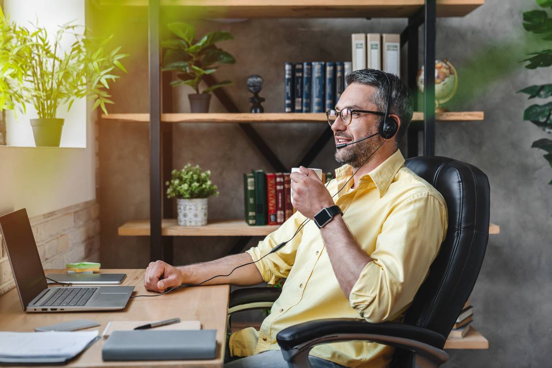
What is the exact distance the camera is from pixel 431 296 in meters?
1.23

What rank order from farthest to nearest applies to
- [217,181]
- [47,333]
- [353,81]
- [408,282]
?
1. [217,181]
2. [353,81]
3. [408,282]
4. [47,333]

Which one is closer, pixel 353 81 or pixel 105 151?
pixel 353 81

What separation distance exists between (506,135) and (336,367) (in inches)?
70.8

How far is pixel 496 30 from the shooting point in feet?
8.27

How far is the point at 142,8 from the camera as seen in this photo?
2.13 m

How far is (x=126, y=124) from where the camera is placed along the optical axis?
2.46 meters

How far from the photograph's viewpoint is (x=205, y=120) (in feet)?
7.13

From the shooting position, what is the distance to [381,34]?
2.32 meters

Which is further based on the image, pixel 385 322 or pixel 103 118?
pixel 103 118

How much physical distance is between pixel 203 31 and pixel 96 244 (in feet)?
3.92

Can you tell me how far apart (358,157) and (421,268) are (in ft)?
1.46

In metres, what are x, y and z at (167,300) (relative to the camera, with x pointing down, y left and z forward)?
(0.32, 0.30, 1.33)

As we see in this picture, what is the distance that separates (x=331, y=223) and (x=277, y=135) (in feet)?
4.22

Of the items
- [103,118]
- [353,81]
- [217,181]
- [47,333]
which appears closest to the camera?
[47,333]

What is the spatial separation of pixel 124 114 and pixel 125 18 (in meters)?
0.53

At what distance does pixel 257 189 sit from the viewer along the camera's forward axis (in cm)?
221

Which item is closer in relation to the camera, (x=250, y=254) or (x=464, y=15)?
(x=250, y=254)

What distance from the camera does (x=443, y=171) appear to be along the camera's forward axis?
1354 mm

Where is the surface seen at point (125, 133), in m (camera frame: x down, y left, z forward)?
(-0.26, 0.76, 2.46)

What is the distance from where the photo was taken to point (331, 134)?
8.11ft

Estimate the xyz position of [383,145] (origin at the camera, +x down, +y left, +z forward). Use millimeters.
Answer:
(-119, -334, 1514)

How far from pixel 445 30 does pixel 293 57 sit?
0.80m
